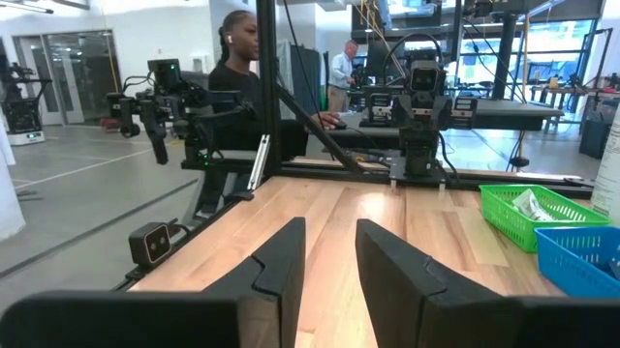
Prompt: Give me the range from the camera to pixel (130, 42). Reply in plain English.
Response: That's 4.56 m.

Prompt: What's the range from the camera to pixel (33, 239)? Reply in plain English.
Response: It's roughly 2.10 m from the lens.

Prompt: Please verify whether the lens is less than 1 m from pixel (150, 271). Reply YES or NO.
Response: YES

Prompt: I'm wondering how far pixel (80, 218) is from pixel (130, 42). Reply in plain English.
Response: It comes to 3.26 m.

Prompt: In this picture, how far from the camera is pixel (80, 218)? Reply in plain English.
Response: 2.40 m from the camera.

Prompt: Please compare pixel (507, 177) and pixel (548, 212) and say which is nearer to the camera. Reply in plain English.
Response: Pixel (548, 212) is nearer the lens.

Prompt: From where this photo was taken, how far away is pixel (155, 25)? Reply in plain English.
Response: It's about 4.50 m away.

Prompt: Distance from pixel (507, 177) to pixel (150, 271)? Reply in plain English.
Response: My estimate is 0.76 m.

